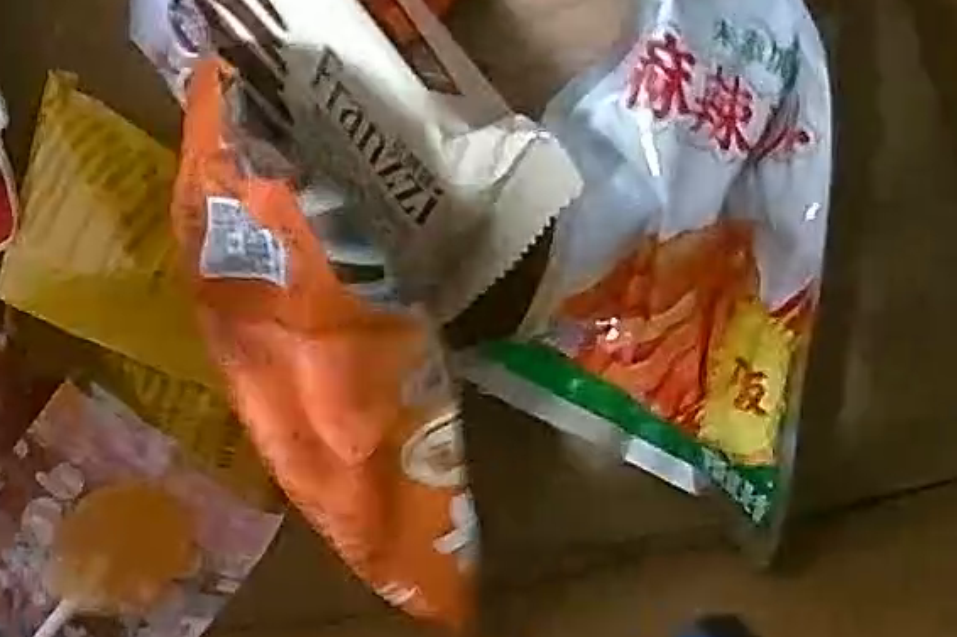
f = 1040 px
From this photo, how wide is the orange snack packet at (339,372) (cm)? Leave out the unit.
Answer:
3.7
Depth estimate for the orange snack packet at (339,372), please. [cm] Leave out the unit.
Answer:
17.5
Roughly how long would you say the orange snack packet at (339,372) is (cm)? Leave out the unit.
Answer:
10.5
